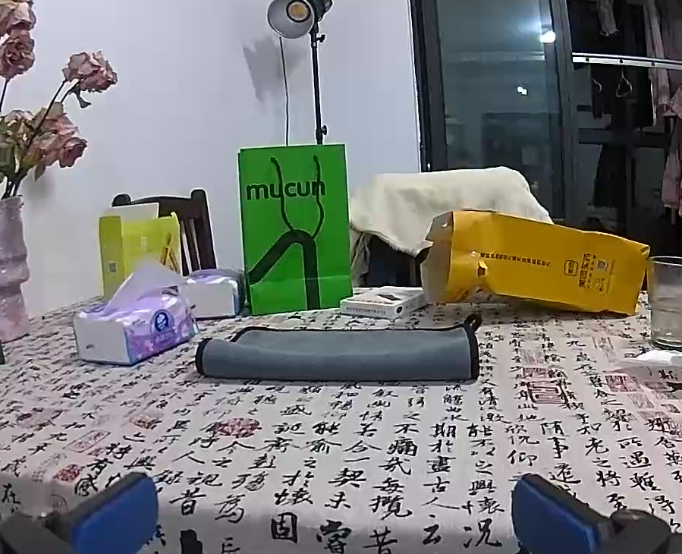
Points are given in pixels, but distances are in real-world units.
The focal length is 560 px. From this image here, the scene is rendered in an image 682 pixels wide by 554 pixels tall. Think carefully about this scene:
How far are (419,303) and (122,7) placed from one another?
3.728 feet

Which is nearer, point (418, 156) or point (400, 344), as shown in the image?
point (400, 344)

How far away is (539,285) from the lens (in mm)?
765

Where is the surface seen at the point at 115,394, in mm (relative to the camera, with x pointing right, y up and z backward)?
(-238, -119, -551)

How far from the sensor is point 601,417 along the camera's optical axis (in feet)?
1.386

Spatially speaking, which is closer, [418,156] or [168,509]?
[168,509]

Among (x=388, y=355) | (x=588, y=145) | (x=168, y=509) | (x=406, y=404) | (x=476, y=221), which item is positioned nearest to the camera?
(x=168, y=509)

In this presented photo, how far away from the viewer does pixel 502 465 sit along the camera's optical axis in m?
0.363

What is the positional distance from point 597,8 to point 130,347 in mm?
3631

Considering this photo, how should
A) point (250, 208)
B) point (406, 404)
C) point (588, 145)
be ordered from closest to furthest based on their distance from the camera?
1. point (406, 404)
2. point (250, 208)
3. point (588, 145)

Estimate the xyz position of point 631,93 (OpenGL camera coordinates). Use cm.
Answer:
(179.1, 118.8, -304.8)

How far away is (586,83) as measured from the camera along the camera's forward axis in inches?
120.59

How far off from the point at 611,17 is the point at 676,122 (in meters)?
0.845

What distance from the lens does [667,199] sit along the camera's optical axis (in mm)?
2942

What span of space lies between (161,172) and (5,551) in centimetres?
159.0

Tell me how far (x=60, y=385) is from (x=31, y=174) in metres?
0.652

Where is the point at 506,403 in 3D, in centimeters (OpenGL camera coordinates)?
(14.8, -11.1, -47.9)

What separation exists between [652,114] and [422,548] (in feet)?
12.107

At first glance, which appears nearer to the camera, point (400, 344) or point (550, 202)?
point (400, 344)

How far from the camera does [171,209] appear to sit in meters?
1.553

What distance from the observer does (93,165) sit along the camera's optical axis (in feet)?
4.105

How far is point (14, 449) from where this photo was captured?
417 millimetres

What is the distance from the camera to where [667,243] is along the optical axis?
3325mm
